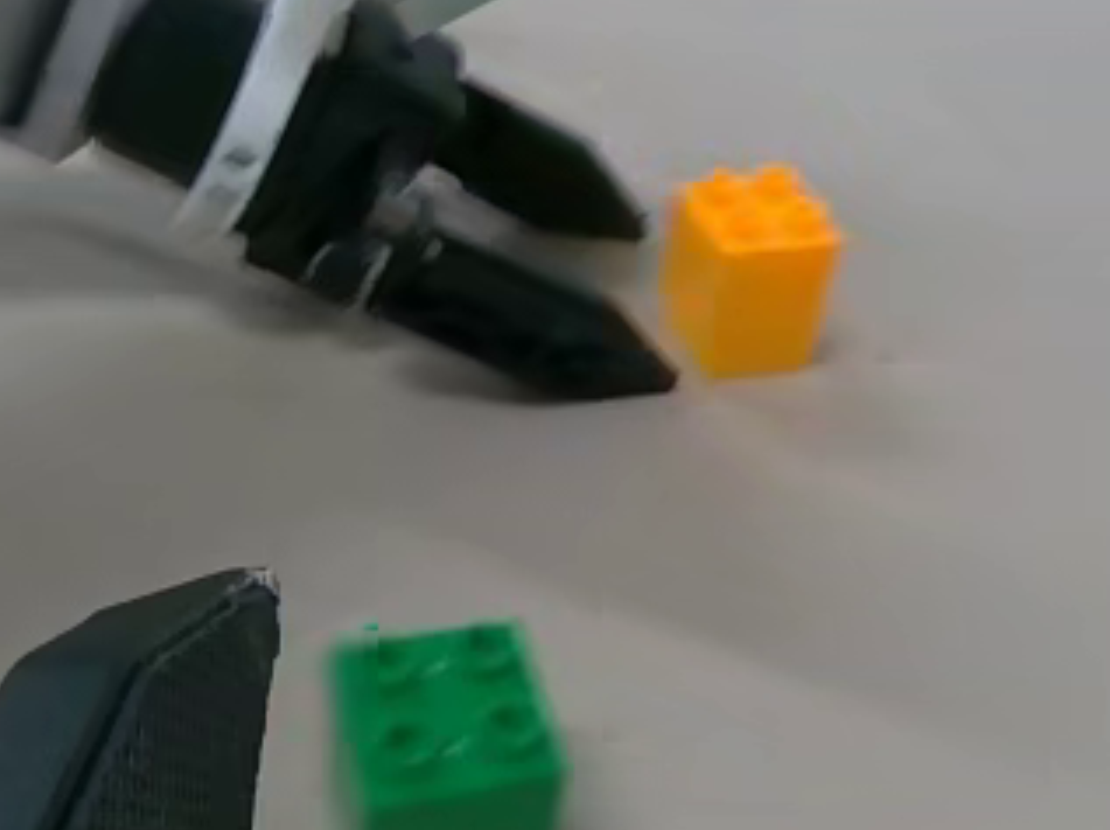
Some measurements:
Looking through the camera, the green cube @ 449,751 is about 8.3 in away.
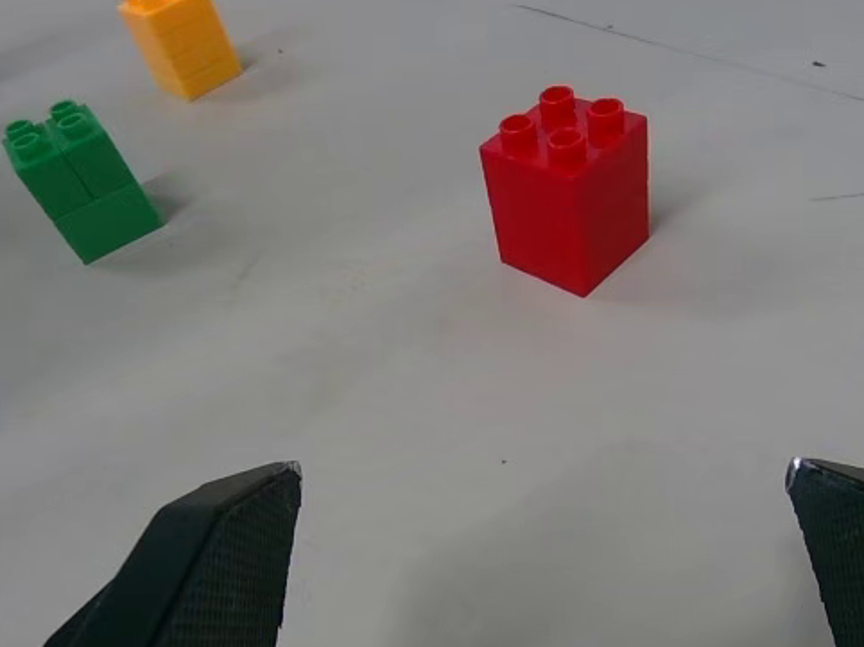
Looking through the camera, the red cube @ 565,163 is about 6.3 in away.
